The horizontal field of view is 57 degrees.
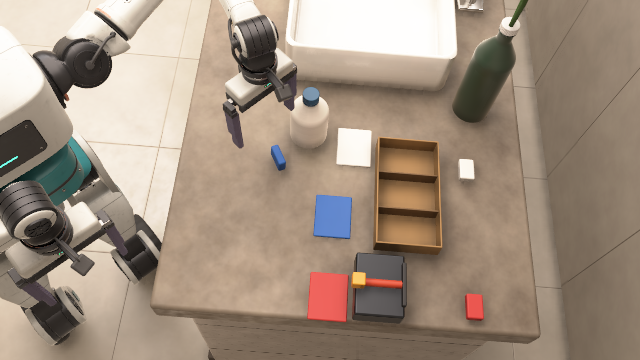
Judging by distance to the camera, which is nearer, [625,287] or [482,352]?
[625,287]

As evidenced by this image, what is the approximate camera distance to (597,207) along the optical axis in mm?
1903

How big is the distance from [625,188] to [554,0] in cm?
100.3

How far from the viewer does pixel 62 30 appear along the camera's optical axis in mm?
2560

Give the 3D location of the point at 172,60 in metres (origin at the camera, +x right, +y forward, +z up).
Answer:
(-0.633, 2.517, 0.512)

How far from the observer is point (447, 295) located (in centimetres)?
122.1

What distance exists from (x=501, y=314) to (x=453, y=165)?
1.162ft

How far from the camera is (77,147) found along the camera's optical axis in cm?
142.6

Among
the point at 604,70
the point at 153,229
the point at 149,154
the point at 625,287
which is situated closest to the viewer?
the point at 625,287

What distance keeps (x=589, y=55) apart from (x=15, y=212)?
1.92m

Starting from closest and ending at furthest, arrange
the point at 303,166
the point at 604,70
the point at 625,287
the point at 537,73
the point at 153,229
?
1. the point at 303,166
2. the point at 625,287
3. the point at 604,70
4. the point at 153,229
5. the point at 537,73

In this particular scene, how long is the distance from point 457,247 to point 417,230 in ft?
0.30

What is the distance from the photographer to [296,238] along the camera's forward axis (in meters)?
1.26

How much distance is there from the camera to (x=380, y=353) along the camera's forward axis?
5.147 ft

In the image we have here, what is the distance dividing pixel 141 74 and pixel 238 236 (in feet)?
4.80

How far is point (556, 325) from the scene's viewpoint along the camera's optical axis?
81.61 inches

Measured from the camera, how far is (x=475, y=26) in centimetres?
156.8

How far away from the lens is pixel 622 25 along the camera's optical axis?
1839 millimetres

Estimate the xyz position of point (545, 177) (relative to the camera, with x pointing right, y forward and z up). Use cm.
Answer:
(90.3, 234.9, 1.0)

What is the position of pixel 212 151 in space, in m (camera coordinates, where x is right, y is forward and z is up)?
(-0.247, 1.349, 0.065)

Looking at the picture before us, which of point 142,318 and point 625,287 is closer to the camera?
point 625,287

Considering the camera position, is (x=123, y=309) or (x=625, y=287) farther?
(x=123, y=309)

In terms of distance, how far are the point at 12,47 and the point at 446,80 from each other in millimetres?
970
